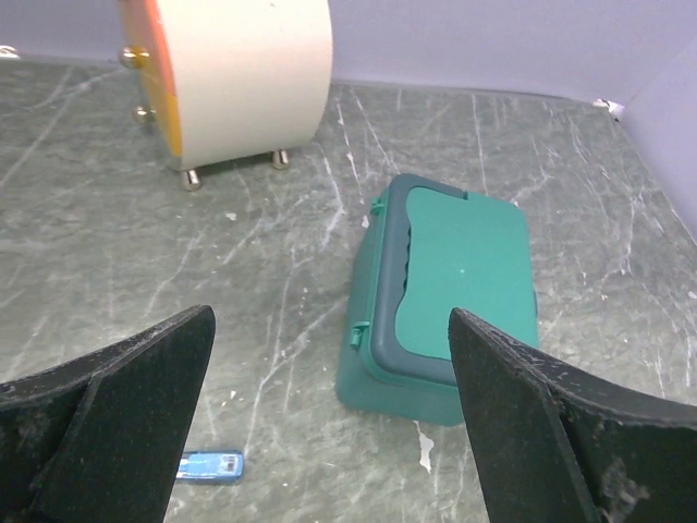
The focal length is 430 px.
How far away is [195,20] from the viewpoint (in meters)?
0.363

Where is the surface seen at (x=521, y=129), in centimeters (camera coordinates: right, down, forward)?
(31.9, -24.8, 77.7)

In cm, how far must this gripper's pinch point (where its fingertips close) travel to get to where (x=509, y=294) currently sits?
27.9

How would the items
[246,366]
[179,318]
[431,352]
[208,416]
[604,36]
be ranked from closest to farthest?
[179,318] → [431,352] → [208,416] → [246,366] → [604,36]

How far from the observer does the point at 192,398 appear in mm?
130

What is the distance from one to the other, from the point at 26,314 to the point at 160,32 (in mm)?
306

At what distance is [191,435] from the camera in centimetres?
40.8

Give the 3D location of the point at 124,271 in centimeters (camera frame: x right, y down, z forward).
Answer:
(-24.8, 0.8, 47.2)

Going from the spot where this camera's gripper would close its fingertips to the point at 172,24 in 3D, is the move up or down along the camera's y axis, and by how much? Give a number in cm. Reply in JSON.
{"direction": "up", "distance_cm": 22.1}

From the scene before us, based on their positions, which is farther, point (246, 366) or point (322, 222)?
point (322, 222)

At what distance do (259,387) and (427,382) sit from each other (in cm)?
19.2

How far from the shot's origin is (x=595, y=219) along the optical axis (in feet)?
2.306

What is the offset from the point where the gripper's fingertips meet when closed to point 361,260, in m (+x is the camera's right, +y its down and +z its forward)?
(0.014, -0.023, 0.335)

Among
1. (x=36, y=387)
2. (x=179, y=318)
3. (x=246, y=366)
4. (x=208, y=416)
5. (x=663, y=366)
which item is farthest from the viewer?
(x=663, y=366)

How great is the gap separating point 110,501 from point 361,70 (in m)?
0.760

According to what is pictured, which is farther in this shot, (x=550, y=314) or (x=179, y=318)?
(x=550, y=314)

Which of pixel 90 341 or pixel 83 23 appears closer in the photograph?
pixel 90 341

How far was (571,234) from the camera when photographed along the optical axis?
671 mm

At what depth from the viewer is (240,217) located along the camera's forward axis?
543 mm

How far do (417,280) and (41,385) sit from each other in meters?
0.315

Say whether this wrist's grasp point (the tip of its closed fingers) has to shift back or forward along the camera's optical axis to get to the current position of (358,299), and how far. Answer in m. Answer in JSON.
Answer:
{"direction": "forward", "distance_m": 0.277}

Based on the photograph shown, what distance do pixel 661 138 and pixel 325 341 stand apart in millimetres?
821

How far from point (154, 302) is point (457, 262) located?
323 millimetres

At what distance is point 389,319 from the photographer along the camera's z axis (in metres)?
0.346

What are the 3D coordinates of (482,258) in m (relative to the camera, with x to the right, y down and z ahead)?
(0.128, -0.005, 0.401)

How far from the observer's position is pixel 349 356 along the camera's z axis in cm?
40.4

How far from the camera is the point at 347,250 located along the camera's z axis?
557 mm
